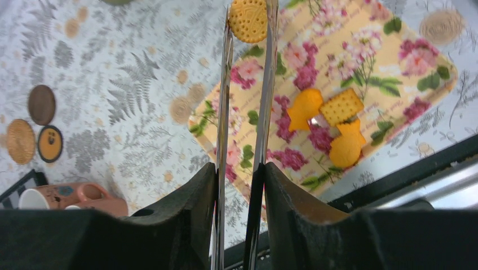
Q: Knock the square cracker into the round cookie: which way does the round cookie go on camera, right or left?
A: left
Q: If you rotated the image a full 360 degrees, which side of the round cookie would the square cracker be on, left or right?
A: right
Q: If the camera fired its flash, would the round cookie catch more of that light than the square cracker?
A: yes
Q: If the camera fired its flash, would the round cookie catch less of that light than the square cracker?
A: no
